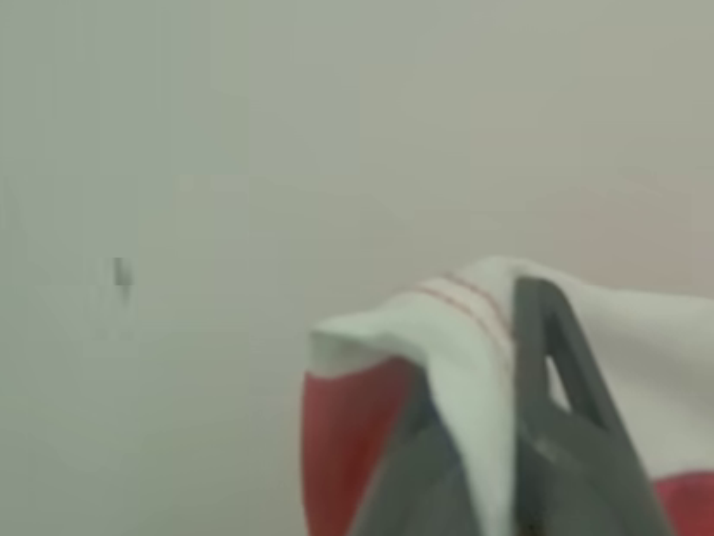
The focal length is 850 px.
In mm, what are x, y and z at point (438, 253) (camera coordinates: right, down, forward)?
(24, -4, 246)

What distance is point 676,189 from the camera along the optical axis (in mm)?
270

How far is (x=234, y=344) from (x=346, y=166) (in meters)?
0.056

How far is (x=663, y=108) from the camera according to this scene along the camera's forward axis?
0.260m

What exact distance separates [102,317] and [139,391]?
22 mm

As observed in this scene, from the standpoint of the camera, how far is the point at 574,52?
24.3cm

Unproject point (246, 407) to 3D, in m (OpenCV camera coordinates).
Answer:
(-0.029, 0.038, 0.237)

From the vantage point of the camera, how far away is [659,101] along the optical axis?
25.9 centimetres

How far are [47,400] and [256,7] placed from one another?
10.9 centimetres

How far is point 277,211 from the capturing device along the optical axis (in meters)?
0.225

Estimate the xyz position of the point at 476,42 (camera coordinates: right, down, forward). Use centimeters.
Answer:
(3.4, -6.3, 23.2)

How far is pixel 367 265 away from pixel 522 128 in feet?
0.201

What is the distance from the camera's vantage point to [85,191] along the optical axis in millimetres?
208

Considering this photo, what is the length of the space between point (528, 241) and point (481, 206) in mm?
20

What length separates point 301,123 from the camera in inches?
8.71

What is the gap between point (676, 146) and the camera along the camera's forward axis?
26.5cm

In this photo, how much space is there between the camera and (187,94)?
21.0 cm
